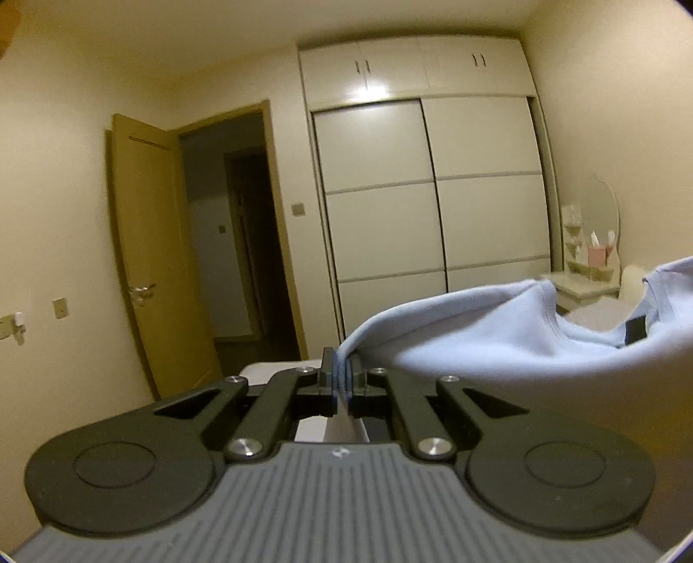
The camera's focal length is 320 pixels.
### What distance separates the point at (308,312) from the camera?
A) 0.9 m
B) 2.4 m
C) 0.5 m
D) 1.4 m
B)

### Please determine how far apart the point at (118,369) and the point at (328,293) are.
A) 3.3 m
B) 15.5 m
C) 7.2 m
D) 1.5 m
D)

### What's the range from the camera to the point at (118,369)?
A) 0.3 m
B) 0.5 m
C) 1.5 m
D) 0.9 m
C)

